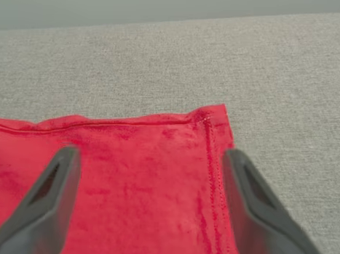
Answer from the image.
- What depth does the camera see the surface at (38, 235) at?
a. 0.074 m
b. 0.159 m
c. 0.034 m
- a.
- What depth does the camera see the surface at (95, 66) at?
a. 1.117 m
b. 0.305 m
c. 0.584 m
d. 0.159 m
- b.
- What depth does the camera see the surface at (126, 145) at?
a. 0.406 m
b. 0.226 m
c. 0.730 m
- b.
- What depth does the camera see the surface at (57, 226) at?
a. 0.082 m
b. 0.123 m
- a.
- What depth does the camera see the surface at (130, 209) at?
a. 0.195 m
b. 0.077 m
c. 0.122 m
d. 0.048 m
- a.
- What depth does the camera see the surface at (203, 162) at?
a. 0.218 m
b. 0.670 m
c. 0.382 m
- a.
